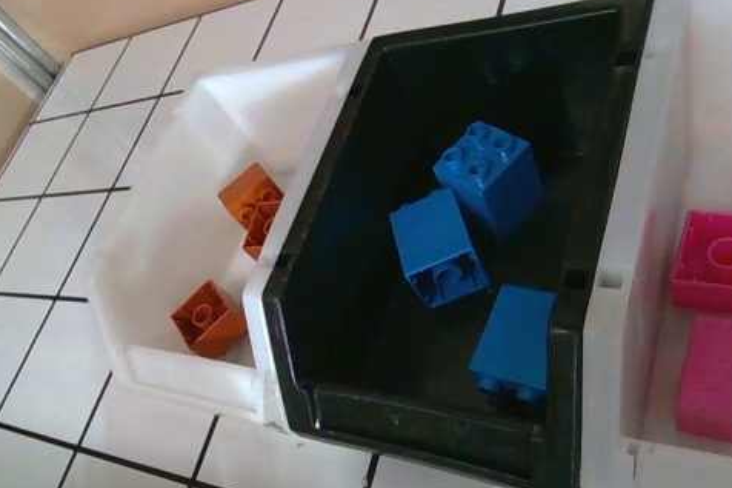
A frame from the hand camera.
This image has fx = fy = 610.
[request] An arrow drawn on the photo from the pink lego at pixel (725, 390) to the blue lego at pixel (440, 265) points which way horizontally, left or right?
[reply] left
[request] Compared with the blue lego at pixel (440, 265), is the black container at pixel (372, 365) the object that calls for a narrower grip from the robot hand?
[reply] no
[request] Which side edge of the image is the pink lego at pixel (725, 390) close to, right or left?
[reply] right
[request] Which item needs a wide doorway for the arm to carry it through, the blue lego at pixel (440, 265) or the black container at pixel (372, 365)?
[reply] the black container
